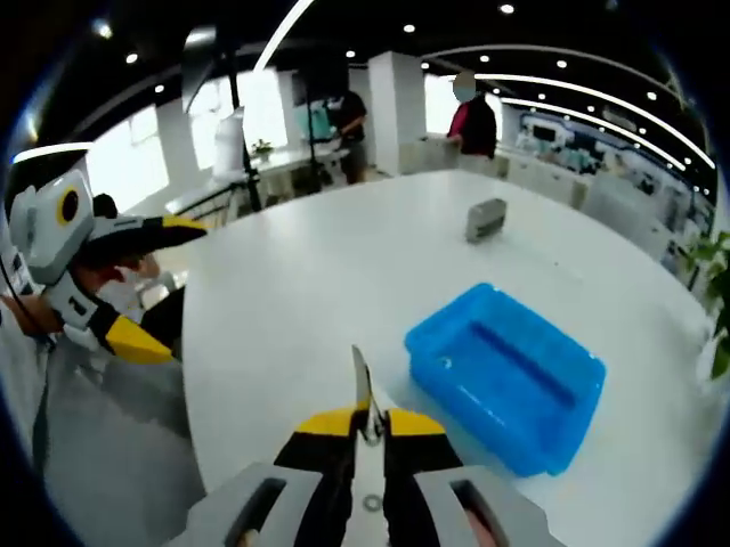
does the surface at 305,309 sit closer to the lens than the surface at 415,251 does
(A) Yes
(B) No
A
What is the Euclidean distance between the surface at 260,284 and the surface at 415,251?
(A) 446mm
(B) 261mm
B
Please report the distance between the lens and the surface at 504,248.
(A) 630mm
(B) 399mm
(C) 252mm
(D) 159mm
B
Estimate how far from the lens the surface at 183,162 is.
(A) 1825mm
(B) 2625mm
B
Are the camera and the surface at 241,202 separated by more than 3000mm?
(A) No
(B) Yes
A
What is the Euclidean distance between the surface at 241,202 and the surface at 183,162?
(A) 3609mm
(B) 2448mm
B
What is the depth value of the surface at 260,284?
(A) 356mm
(B) 651mm
A
